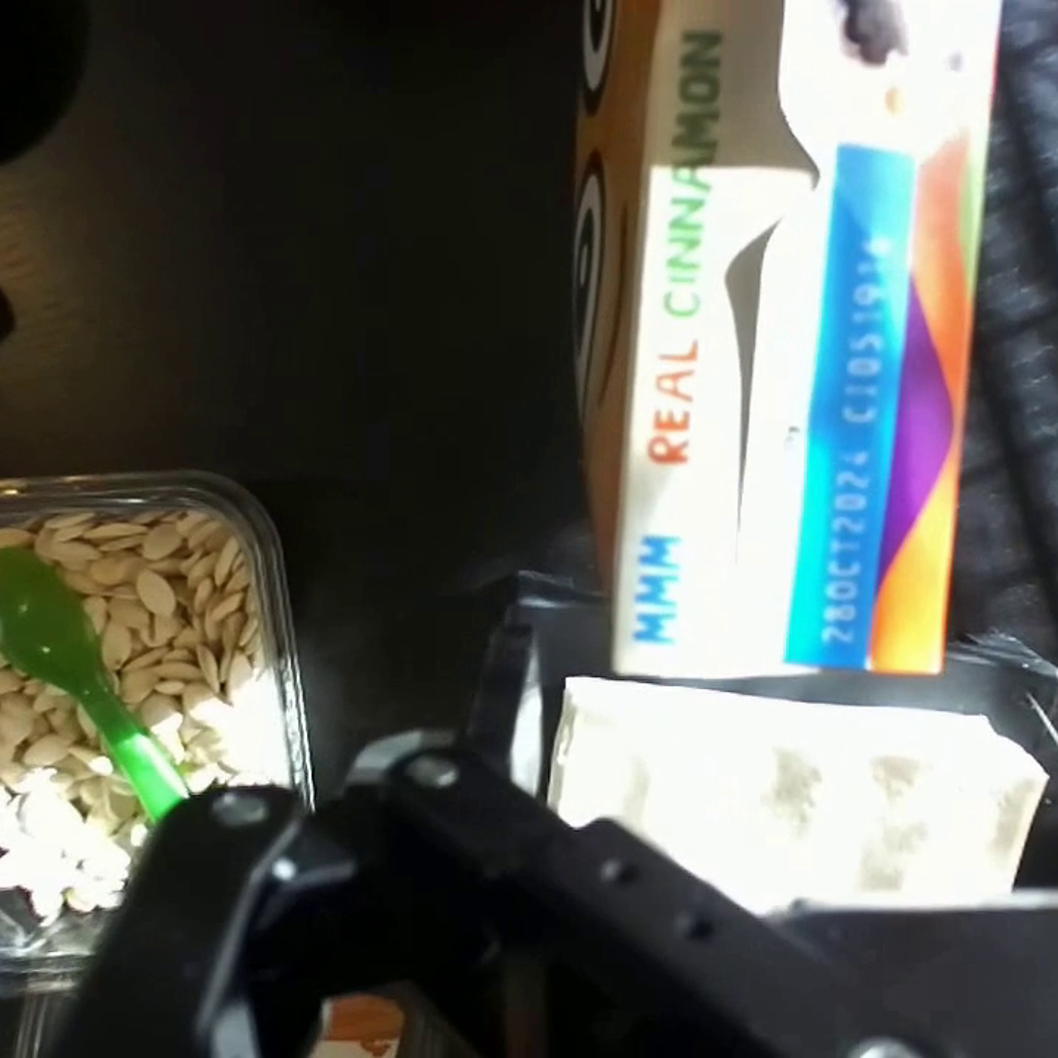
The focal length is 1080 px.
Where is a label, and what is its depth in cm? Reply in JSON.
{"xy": [869, 254], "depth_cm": 14.7}
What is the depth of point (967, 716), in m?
0.404
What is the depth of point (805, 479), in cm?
15.0
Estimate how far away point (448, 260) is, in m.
0.416
